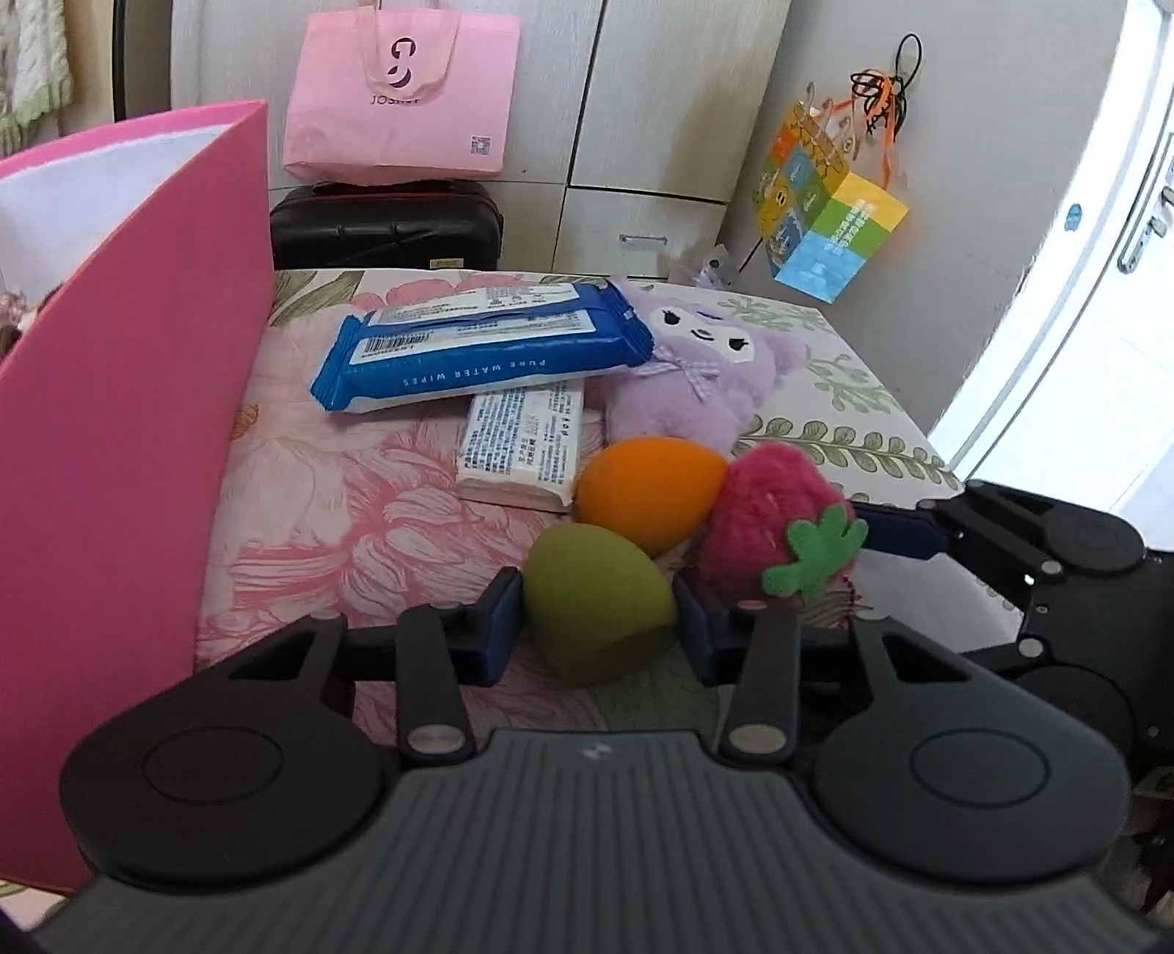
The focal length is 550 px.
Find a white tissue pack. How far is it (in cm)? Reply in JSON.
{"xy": [523, 448], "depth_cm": 18.4}
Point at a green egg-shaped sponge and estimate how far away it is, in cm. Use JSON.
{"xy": [596, 599], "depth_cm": 12.9}
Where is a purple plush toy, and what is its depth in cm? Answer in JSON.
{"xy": [705, 360], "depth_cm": 22.4}
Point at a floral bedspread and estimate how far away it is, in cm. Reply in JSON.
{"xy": [353, 514], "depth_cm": 17.5}
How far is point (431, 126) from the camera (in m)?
0.623
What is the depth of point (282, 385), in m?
0.210
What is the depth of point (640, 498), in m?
0.167
